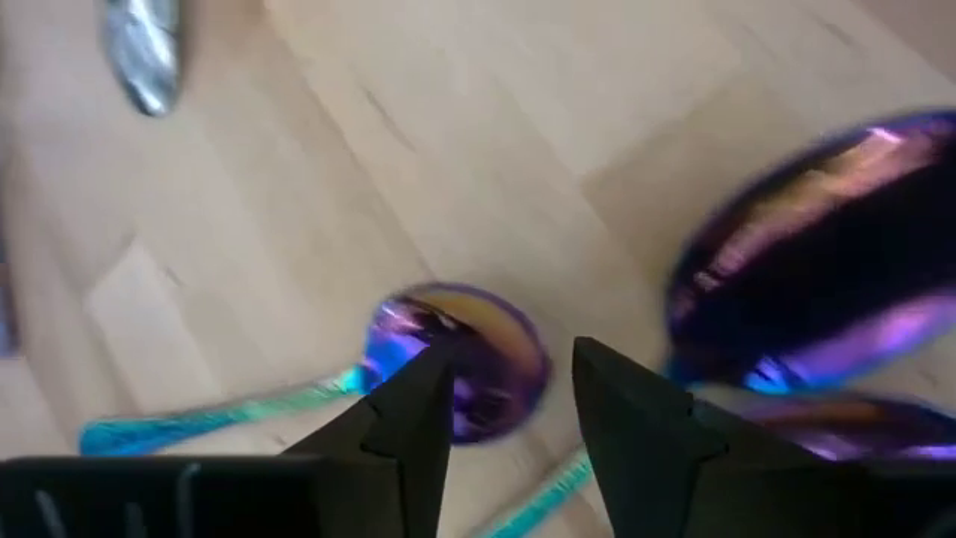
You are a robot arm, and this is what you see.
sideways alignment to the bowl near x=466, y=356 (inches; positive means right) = -0.5
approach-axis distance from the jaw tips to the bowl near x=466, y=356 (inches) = 0.2
